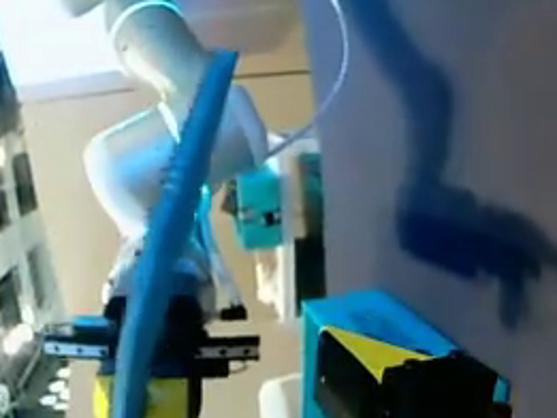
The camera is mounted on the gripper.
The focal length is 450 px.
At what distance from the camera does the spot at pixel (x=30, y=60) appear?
175.0cm.
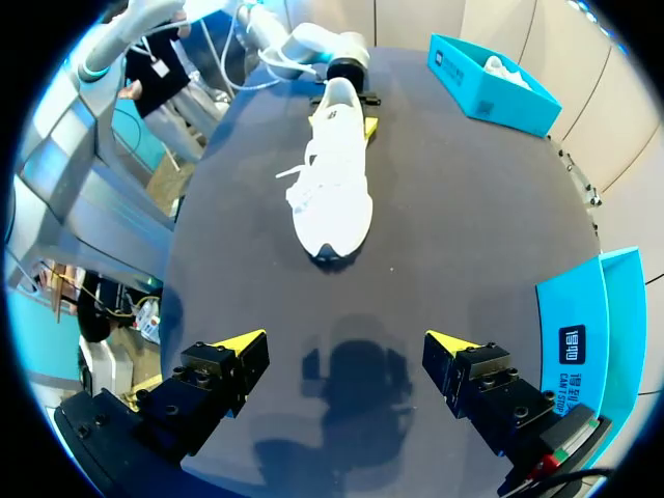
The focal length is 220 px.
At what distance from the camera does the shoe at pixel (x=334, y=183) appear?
24.8cm.
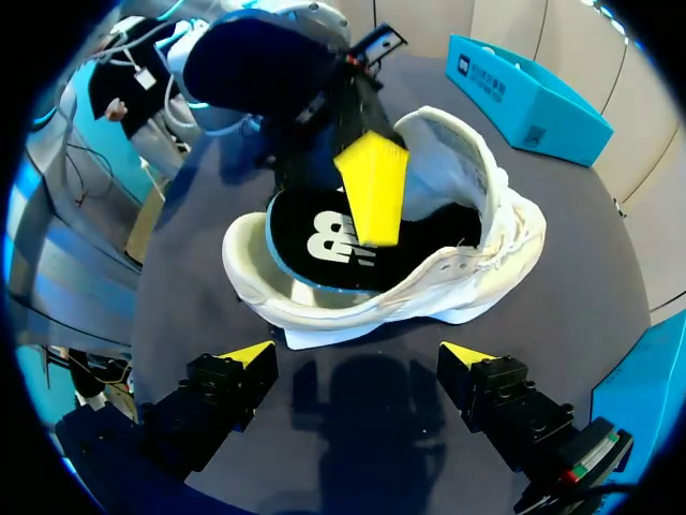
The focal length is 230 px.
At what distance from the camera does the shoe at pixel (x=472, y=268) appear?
11.4cm.
